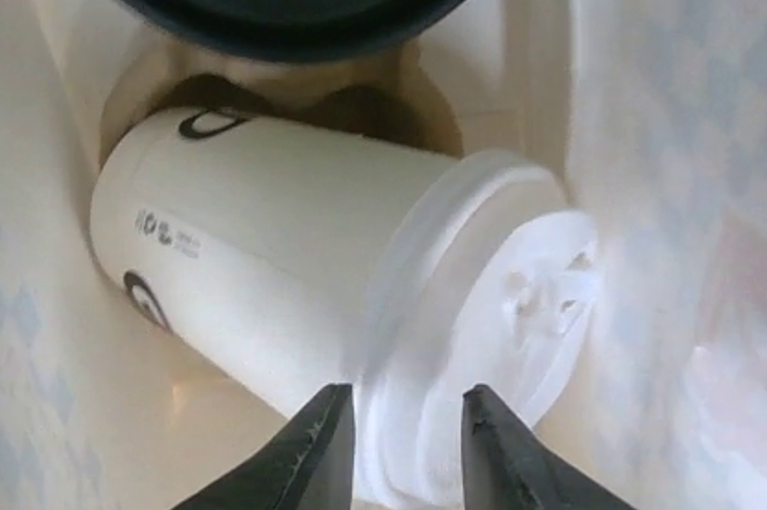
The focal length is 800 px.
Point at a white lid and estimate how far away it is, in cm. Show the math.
Pixel: (487, 304)
Endpoints: (412, 506), (527, 162)
Apparent size = √((527 − 412)² + (506 − 162)²) = 363 px
Physical size ≈ 8.1 cm
Depth = focal length × physical size / apparent size = 800 × 8.1 / 363 = 17.9 cm
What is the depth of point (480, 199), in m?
0.173
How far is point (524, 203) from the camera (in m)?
0.179
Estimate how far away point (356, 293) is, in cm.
17.1
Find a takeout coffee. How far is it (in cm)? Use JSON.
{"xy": [266, 249], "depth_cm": 19.4}
